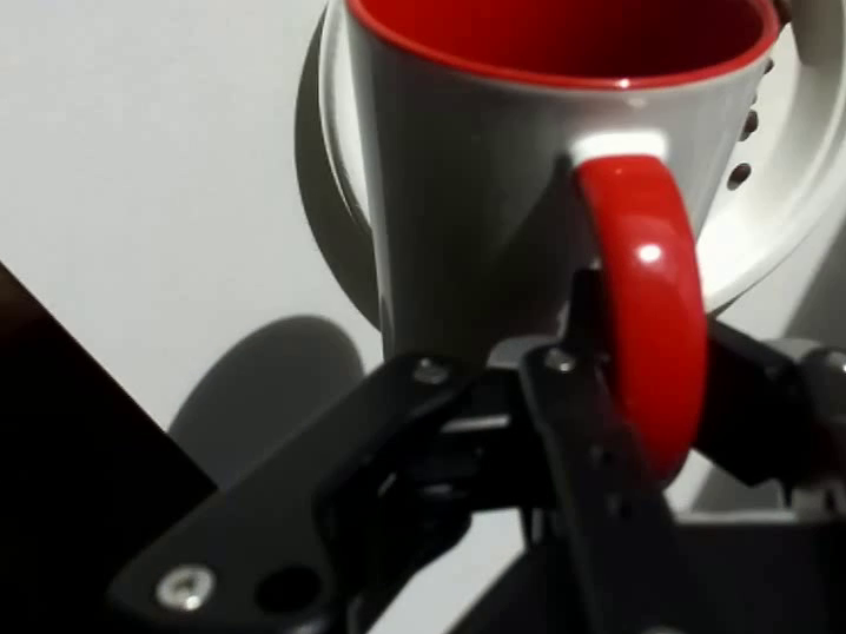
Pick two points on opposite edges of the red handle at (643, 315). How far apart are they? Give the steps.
True span ≈ 1.4 cm
Edge pixels: (610, 321), (703, 305)
Span in the image = √((703 − 610)² + (321 − 305)²) = 94 px
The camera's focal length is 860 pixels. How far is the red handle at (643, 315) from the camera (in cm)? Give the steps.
Depth = focal length × true span ÷ span in the image = 860 × 1.4 ÷ 94 = 12.8 cm
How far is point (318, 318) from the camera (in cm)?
36.4
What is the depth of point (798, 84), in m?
0.370
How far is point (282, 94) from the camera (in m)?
0.325
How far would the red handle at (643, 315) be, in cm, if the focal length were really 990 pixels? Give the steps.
Depth = focal length × true span ÷ span in the image = 990 × 1.4 ÷ 94 = 14.7 cm
